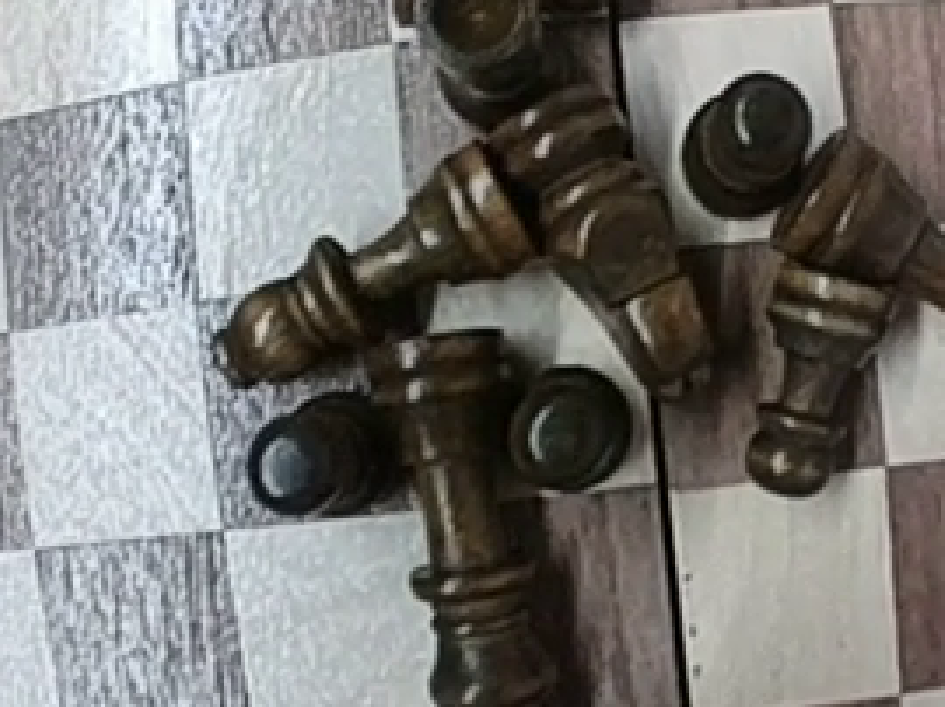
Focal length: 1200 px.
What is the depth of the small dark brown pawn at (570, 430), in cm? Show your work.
Real size ≈ 1.3 cm
Edges: (528, 388), (610, 470)
Apparent size = √((610 - 528)² + (470 - 388)²) = 116 px
Depth = focal length · real size / apparent size = 1200 · 1.3 / 116 = 13.4 cm
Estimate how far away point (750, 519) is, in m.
0.15
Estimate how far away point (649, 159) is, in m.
0.15
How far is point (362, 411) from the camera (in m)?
0.15
